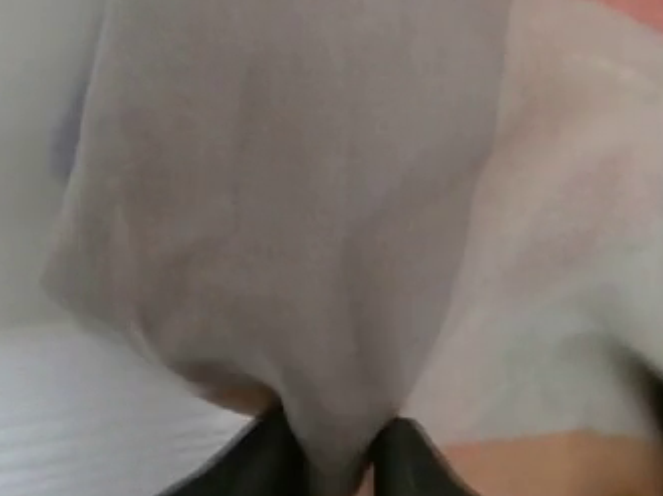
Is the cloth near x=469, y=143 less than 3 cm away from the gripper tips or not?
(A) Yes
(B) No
(B) No
